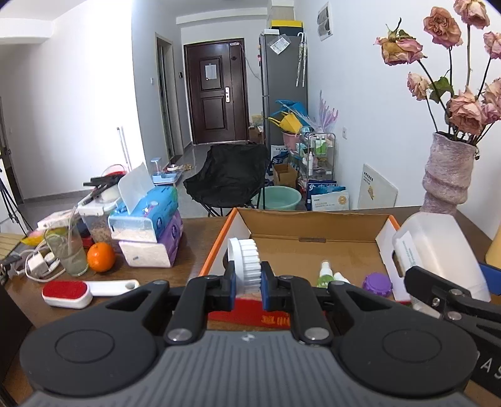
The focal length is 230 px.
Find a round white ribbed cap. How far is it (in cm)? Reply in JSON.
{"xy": [247, 260], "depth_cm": 13.3}
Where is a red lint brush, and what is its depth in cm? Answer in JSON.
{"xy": [67, 292], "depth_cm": 32.1}
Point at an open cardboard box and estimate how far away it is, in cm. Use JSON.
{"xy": [313, 219], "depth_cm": 46.4}
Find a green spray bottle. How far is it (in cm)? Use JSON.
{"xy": [325, 272], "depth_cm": 36.5}
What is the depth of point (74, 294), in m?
0.321
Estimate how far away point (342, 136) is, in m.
1.752
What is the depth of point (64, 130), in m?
2.254
